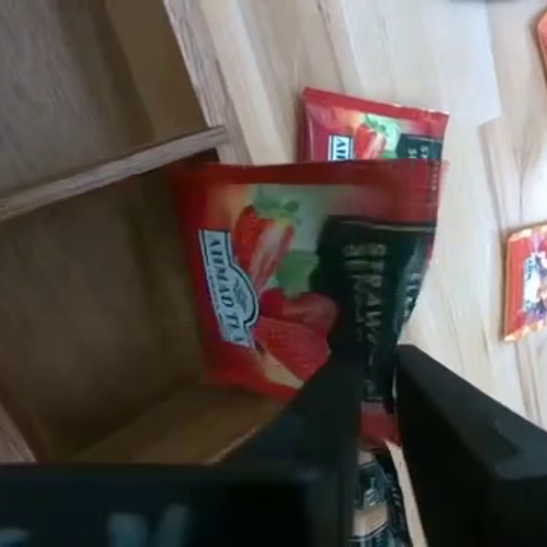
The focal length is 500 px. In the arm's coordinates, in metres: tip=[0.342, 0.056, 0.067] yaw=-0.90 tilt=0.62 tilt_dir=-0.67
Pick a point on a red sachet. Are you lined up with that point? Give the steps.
Red sachet: at (284, 281)
Spot straight below the gripper: (232, 288)
Offset right in the image ≈ -0.013 m (measured in the arm's xy plane; from this camera angle, the point appears right of the landing spot)
Offset up in the image ≈ 0.016 m
Image right, in the arm's axes = (cos(yaw), sin(yaw)) = (cos(-0.90), sin(-0.90)) = (0.622, -0.783)
Image up, in the arm's axes = (-sin(yaw), cos(yaw)) = (0.783, 0.622)
Move = offset right · image right + offset up · image up = -0.013 · (0.622, -0.783) + 0.016 · (0.783, 0.622) = (0.004, 0.020) m
Target = tip + move = (0.342, 0.056) + (0.004, 0.020) = (0.346, 0.076) m
Distance to move = √(0.004² + 0.020²) = 0.02040 m
Lined up (within 0.02 m)? 0.02040 ≥ 0.02, so no
